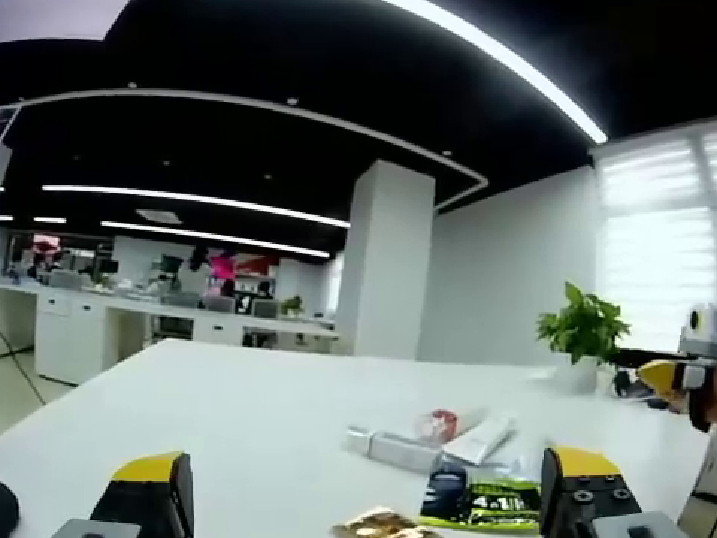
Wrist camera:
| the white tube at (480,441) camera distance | 0.4 m |
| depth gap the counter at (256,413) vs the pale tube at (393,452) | 0.1 m |
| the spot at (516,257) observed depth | 3.0 m |
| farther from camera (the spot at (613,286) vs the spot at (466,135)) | the spot at (466,135) |
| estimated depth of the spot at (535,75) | 1.5 m |
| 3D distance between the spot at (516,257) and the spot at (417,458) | 3.1 m |
